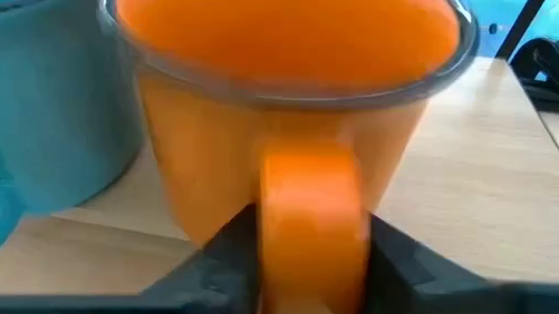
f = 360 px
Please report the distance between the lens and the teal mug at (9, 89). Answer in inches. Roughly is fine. 4 inches.
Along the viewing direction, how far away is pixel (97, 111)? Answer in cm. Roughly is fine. 14 centimetres.
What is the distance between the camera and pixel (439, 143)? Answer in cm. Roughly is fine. 21 centimetres.
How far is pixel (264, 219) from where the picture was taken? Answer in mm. 73 millimetres.
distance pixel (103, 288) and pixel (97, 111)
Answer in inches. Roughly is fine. 4 inches.
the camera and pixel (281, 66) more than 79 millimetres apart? Yes.
